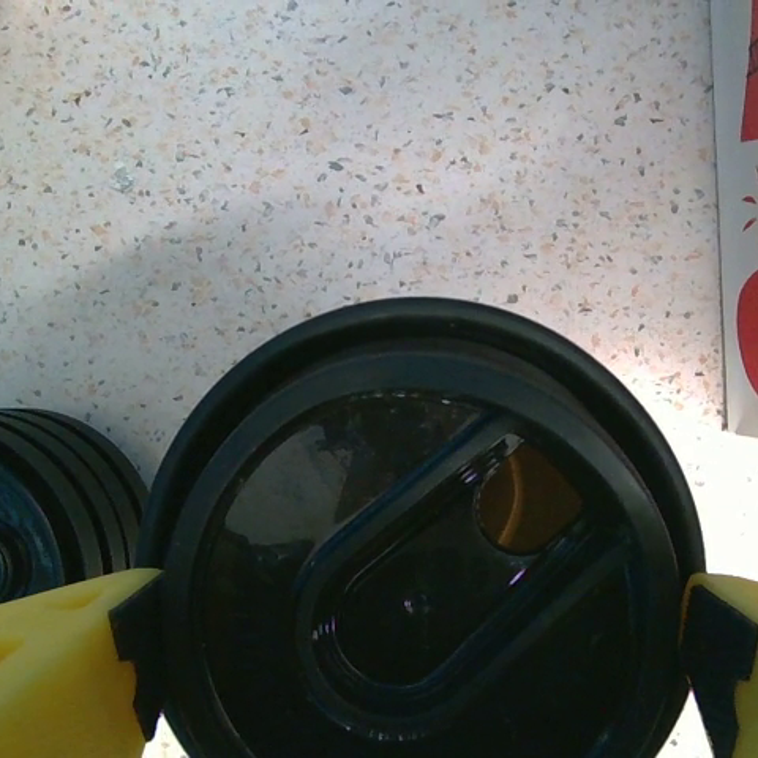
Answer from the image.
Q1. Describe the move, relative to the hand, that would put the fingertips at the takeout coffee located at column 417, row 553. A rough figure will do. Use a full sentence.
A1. To land the fingertips on the takeout coffee located at column 417, row 553, translate the gripper 0.00 metres left, 0.01 metres up and 0.00 metres back.

